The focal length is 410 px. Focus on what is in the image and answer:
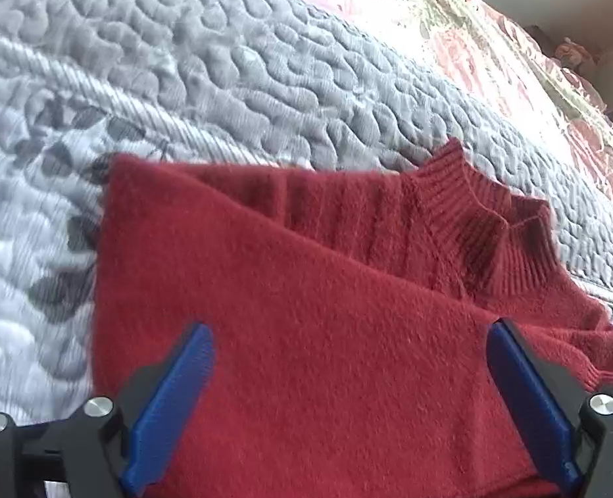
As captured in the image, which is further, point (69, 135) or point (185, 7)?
point (185, 7)

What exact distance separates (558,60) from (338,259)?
1.823 meters

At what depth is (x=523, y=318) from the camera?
298 millimetres

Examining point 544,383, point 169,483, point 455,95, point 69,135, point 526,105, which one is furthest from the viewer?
point 526,105

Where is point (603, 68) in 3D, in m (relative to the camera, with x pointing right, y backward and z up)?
(1.482, -1.474, 0.892)

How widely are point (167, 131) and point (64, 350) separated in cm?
12.5

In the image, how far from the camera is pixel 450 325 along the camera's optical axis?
0.259 meters

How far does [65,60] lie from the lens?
177 mm

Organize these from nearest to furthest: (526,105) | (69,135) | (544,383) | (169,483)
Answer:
(544,383) → (169,483) → (69,135) → (526,105)

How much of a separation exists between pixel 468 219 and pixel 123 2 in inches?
10.96

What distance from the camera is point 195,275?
0.189 metres

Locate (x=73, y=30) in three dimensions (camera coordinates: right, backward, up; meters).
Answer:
(-0.138, -0.179, 0.119)

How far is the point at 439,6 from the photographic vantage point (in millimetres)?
854

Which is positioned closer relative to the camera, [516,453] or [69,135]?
[69,135]

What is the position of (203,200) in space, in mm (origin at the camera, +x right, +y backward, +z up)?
(-53, -202, 24)

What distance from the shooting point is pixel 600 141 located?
980 mm

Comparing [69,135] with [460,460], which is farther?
[460,460]

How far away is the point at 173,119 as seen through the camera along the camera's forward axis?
0.683 ft

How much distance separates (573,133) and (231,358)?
1218 millimetres

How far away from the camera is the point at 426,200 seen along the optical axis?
26.1cm

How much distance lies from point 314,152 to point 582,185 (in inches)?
12.80

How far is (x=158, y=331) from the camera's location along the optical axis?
0.173 meters

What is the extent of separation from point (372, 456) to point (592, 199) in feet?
1.209
